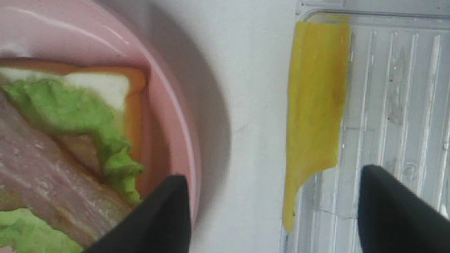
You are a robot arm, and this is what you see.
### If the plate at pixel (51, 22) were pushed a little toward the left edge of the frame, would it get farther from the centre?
yes

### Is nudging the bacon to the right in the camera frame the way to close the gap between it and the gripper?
yes

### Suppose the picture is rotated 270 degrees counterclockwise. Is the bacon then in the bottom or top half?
top

